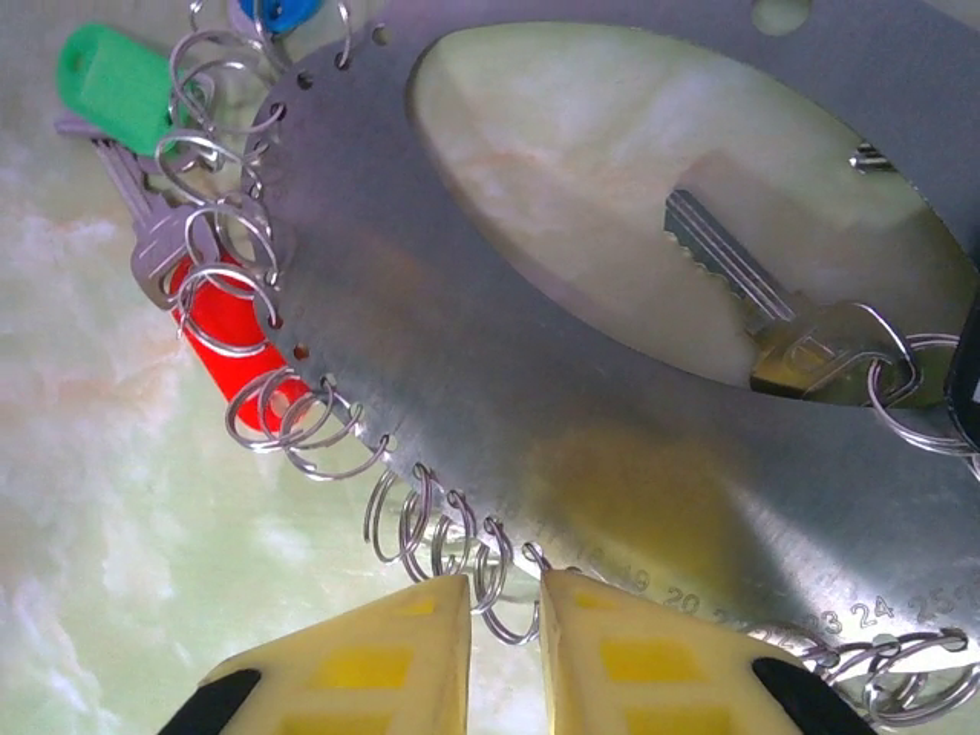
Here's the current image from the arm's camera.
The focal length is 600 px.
> Seen from the reverse side of a transparent slide of this photo, which side of the green tag located at (x=114, y=83) is the small silver key located at (x=812, y=343) on: left or right?
left
> Gust hitting the green tag located at (x=114, y=83) on its centre-facing side: would it move right or left in the photo?
left
